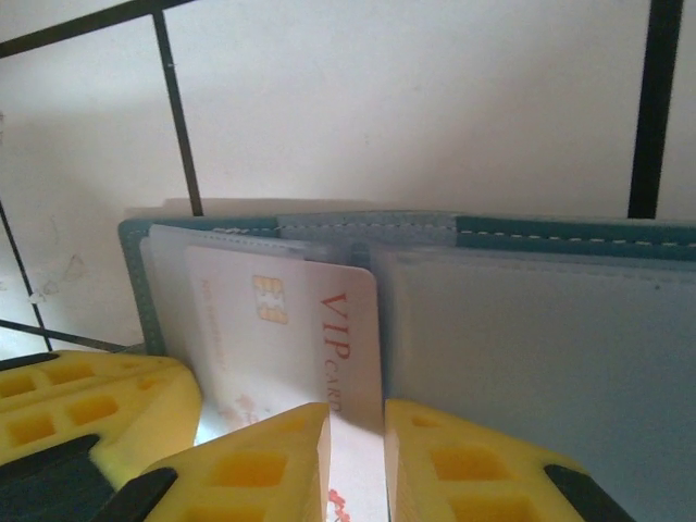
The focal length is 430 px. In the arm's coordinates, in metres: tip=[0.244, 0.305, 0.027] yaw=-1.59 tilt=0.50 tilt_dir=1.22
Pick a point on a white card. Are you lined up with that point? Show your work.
White card: at (288, 325)
Where the gripper would land: (363, 416)
Offset right in the picture ≈ -0.019 m
Offset up in the picture ≈ 0.019 m
Picture right, in the arm's axes = (cos(yaw), sin(yaw)) = (cos(-1.59), sin(-1.59)) = (-0.019, -1.000)
Picture up, in the arm's axes = (-sin(yaw), cos(yaw)) = (1.000, -0.019)
Move = offset right × picture right + offset up × picture up = -0.019 × (-0.019, -1.000) + 0.019 × (1.000, -0.019) = (0.019, 0.019) m
New position = tip + move = (0.244, 0.305) + (0.019, 0.019) = (0.263, 0.324) m
Distance to move = √(0.019² + 0.019²) = 0.027 m
Lined up (within 0.02 m)? 0.027 ≥ 0.02, so no
